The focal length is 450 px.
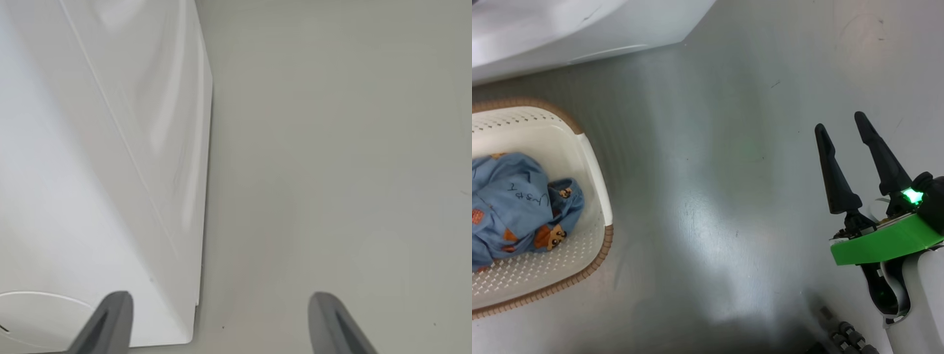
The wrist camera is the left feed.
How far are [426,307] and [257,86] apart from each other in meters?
0.366

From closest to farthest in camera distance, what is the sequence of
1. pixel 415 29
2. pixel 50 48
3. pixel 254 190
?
pixel 50 48 < pixel 254 190 < pixel 415 29

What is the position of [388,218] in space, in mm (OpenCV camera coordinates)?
(145, 41, 436)

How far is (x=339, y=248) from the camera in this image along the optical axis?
0.421 meters

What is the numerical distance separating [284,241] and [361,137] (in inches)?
6.46

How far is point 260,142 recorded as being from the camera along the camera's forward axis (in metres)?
0.544

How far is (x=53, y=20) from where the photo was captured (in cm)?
19.4

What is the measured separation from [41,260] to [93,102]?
0.110 m

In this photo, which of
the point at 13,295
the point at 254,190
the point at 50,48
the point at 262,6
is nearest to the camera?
the point at 50,48

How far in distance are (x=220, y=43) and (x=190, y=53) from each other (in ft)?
0.788

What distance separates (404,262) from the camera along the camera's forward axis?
40.0 centimetres

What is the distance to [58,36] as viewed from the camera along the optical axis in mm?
198

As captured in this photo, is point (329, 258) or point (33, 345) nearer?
point (33, 345)

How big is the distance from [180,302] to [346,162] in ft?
0.850

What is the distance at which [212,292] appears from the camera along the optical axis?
0.410 m

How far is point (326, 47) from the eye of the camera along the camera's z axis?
2.163ft

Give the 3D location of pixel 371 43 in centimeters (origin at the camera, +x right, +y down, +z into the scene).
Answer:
(18.3, -17.9, 64.6)

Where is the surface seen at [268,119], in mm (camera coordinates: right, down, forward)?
(39, -70, 570)

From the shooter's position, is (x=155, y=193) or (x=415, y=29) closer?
(x=155, y=193)

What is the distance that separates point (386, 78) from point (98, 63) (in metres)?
0.441

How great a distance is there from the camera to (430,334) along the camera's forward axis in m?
0.350

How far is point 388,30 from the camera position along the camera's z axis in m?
0.658

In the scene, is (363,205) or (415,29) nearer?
(363,205)
